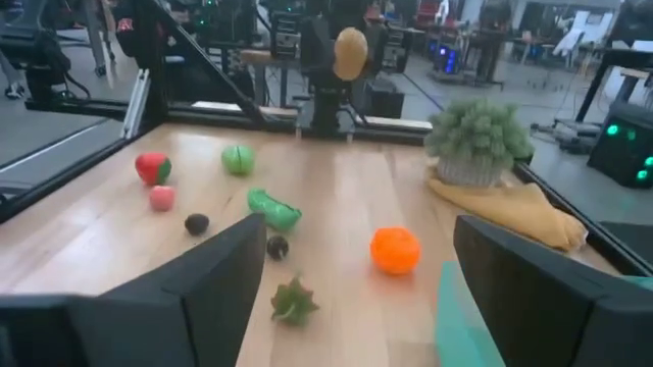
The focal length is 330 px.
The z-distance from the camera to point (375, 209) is 466 millimeters.
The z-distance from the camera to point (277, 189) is 493 millimeters.
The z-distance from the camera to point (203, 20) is 2030 millimeters.
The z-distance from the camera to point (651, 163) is 2575 millimeters.
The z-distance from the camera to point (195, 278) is 64 millimeters.
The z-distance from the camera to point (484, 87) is 4464 millimeters.
